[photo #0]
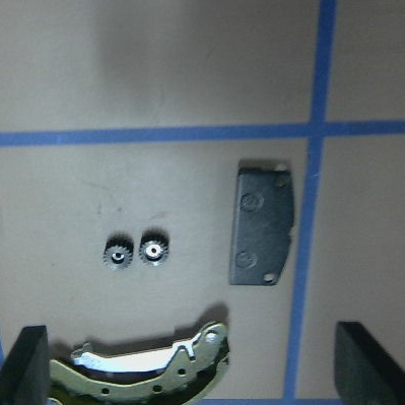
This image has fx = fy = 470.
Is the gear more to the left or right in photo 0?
left

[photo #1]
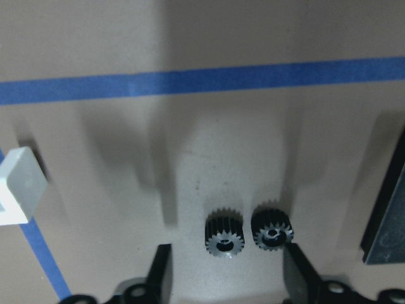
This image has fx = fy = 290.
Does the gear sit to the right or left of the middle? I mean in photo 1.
right

